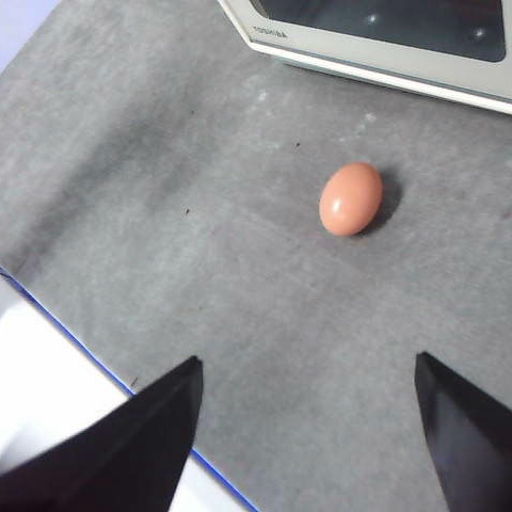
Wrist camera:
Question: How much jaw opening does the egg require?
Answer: 1.7 inches

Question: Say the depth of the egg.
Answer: 13.5 inches

